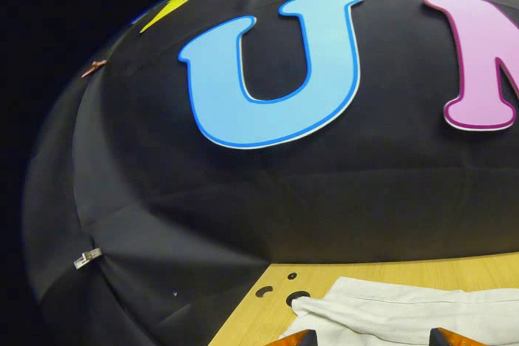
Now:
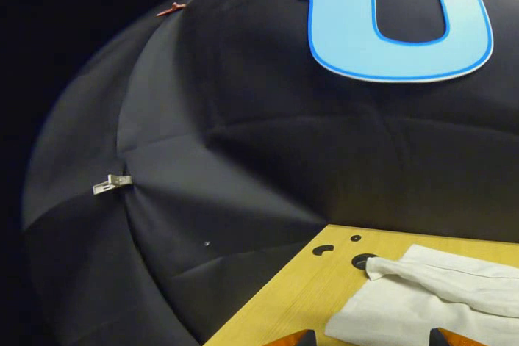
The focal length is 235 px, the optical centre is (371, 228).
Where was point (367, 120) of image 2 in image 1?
[262, 181]
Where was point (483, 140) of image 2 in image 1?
[370, 179]
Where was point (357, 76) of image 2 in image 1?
[237, 146]
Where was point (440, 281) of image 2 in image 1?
[350, 316]
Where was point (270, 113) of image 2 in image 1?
[188, 183]
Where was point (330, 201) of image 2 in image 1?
[265, 246]
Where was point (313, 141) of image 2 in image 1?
[228, 203]
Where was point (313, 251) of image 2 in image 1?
[256, 293]
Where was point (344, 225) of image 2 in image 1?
[284, 264]
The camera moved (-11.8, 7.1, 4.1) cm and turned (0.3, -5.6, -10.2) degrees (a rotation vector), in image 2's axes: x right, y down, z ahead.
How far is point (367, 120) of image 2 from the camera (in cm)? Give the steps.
Match in image 1: (262, 181)
Lens distortion: too large to triangulate
Depth by eye: about 31.8 cm
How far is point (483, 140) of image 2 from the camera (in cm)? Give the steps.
Match in image 1: (370, 179)
Lens distortion: too large to triangulate
Depth by eye: about 29.5 cm
